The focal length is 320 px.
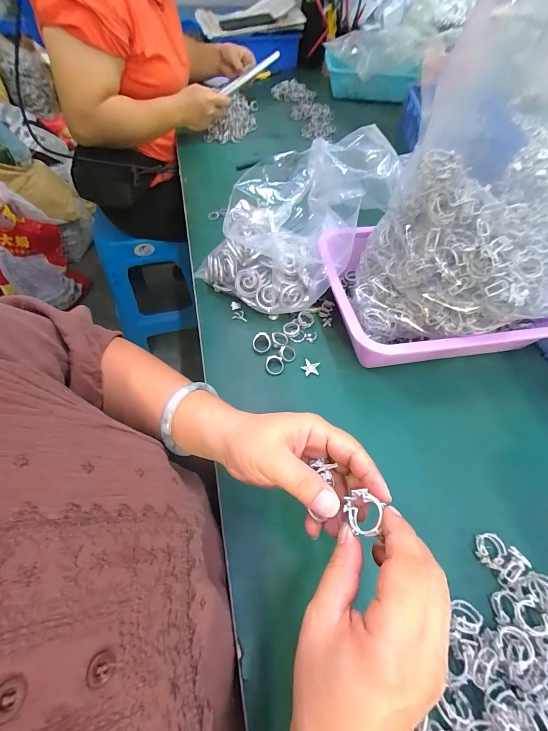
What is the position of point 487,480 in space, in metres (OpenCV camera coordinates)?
(0.234, 0.125, 0.355)

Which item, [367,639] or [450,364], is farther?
[450,364]

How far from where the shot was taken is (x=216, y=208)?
1.962 ft

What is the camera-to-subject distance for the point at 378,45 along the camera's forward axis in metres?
0.905

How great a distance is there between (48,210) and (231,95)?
1011 mm

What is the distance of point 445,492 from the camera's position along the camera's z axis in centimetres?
34.8

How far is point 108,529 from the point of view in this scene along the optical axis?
0.589 ft

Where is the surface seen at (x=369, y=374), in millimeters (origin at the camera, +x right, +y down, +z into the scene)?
(124, 11, 420)

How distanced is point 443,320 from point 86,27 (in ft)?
2.369

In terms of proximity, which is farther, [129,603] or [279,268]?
[279,268]

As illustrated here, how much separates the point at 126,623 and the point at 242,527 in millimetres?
159

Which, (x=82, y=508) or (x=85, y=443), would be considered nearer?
(x=82, y=508)

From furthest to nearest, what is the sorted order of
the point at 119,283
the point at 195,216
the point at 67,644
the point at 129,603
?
the point at 119,283 → the point at 195,216 → the point at 129,603 → the point at 67,644

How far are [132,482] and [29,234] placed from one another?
60.29 inches

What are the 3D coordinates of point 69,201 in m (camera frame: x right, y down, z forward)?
(-0.877, -0.707, 1.395)

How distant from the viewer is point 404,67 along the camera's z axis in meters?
0.852

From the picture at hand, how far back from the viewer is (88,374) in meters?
0.275

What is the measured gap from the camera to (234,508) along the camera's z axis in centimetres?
32.9

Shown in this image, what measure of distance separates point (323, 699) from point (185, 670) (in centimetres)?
8.3

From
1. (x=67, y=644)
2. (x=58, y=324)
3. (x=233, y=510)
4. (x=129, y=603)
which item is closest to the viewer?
(x=67, y=644)

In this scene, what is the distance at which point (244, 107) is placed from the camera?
2.604ft

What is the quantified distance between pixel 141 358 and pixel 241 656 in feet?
0.898

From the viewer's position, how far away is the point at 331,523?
234mm
